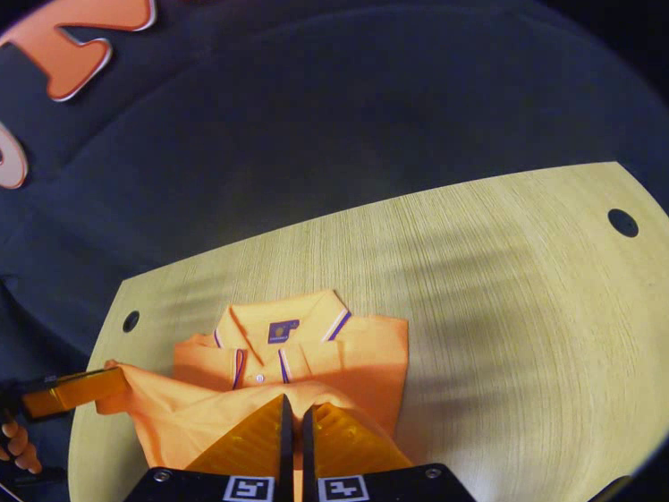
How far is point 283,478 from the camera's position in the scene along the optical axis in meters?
0.062

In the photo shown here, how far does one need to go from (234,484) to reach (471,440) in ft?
0.659

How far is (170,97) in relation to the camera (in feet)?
0.766

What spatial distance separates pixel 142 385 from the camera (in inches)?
7.24

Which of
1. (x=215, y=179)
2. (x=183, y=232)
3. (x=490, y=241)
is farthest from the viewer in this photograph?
(x=183, y=232)

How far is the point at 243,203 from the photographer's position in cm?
39.3

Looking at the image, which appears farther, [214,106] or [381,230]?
[381,230]

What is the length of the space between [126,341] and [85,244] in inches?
10.86

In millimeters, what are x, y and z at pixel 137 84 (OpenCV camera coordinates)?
(-199, -217, 206)

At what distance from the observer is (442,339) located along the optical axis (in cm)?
24.1

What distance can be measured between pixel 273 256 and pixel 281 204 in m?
0.088

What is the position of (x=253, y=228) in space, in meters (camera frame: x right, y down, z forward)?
(-0.128, -0.042, 0.444)

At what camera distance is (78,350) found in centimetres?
56.6

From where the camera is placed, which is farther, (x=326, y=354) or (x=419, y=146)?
(x=419, y=146)

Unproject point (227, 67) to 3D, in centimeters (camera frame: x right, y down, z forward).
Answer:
(-9.4, -21.1, 21.6)

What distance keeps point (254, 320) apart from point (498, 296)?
0.283 metres

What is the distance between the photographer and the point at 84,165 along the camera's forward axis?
0.284 m

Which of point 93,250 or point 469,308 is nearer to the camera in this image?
point 469,308

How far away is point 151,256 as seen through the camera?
50.3 centimetres

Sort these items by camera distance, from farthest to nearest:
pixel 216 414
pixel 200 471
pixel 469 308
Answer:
1. pixel 469 308
2. pixel 216 414
3. pixel 200 471

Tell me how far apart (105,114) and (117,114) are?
0.065ft

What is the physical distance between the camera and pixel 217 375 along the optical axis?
0.936ft

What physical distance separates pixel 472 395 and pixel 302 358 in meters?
0.168
